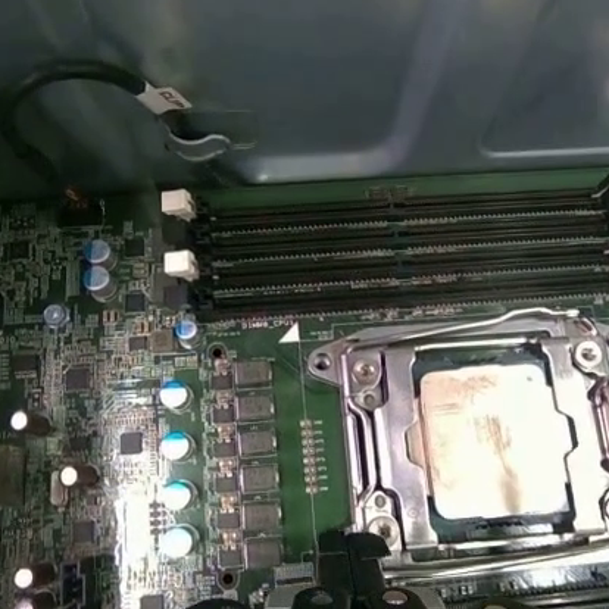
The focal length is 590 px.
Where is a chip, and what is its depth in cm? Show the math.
Pixel: (250, 406)
Endpoints: (236, 408), (272, 408)
Size in the image = 272 - 236 = 36 px
Actual size ≈ 1.1 cm
Distance = focal length · actual size / size in the image = 590 · 1.1 / 36 = 18.0 cm
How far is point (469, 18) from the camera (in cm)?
13.7
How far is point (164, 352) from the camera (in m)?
0.180
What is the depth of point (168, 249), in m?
0.191
